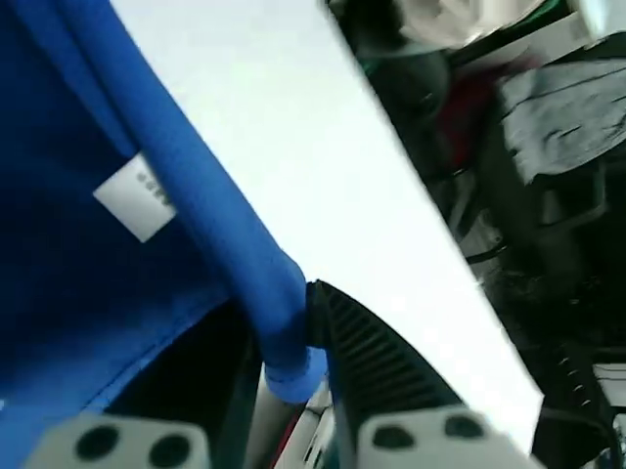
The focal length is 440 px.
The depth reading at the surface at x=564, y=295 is 2.04 m.
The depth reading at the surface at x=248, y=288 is 0.12 m.
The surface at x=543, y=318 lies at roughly 2.08 m from the camera.
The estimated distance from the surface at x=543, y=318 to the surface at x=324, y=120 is 2.07 m.
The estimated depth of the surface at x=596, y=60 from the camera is 1.49 m.
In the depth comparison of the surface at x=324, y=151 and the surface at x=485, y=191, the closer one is the surface at x=324, y=151.
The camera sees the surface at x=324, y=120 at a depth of 0.35 m.
